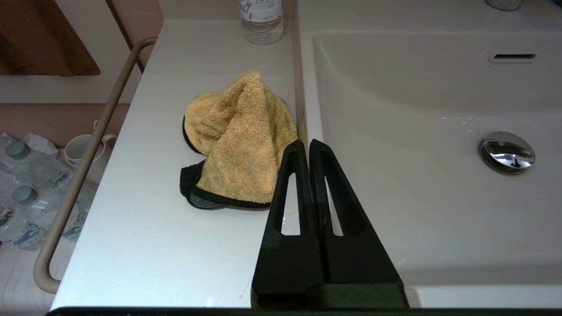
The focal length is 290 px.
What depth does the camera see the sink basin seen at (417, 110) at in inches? 18.0
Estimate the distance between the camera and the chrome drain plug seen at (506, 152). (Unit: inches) 15.8
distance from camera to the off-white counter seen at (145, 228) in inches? 11.2
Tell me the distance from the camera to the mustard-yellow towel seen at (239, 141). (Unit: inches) 10.6
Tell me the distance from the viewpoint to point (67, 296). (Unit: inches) 9.6
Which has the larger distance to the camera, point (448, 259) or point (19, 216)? point (19, 216)
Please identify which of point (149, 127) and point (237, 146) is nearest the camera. point (237, 146)
